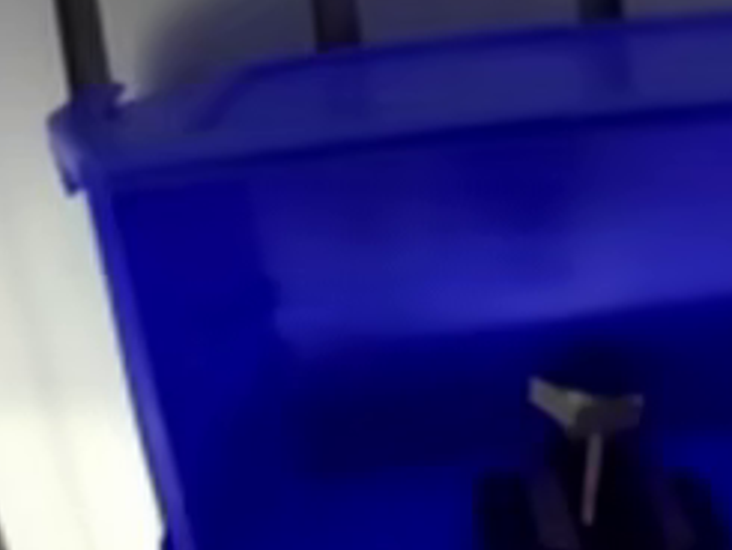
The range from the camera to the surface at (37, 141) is 226 mm.
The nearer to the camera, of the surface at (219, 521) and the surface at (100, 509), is the surface at (219, 521).
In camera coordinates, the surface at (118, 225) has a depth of 195 mm.
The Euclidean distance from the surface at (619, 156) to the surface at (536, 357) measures 45 mm.
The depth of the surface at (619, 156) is 219 mm.
